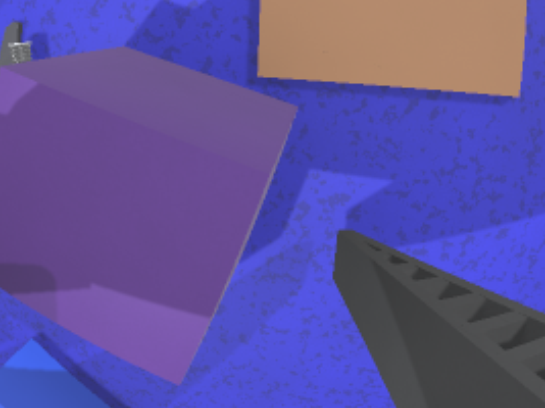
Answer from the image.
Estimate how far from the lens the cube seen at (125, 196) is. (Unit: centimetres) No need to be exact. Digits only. 7
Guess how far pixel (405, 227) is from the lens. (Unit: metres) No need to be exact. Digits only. 0.12
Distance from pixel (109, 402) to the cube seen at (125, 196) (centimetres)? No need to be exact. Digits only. 15
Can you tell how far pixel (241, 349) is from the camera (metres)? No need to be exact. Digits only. 0.15
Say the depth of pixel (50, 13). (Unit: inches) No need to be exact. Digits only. 4
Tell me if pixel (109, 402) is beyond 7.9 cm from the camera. yes
